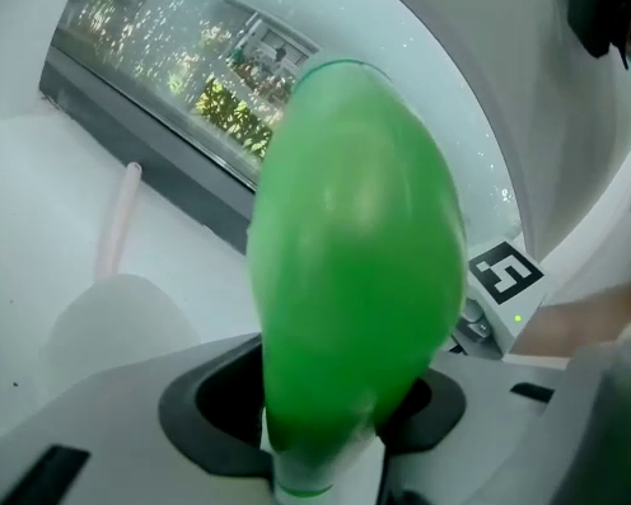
From the lens, the surface at (155, 173) is about 0.199 m away.
The photo places the surface at (209, 338) at a depth of 0.163 m.
The surface at (196, 290) sits 0.183 m from the camera.
The surface at (209, 338) lies at a distance from the surface at (155, 173) of about 0.220 m.
When the surface at (439, 403) and the surface at (155, 172) are compared by distance to the camera, the closer is the surface at (439, 403).
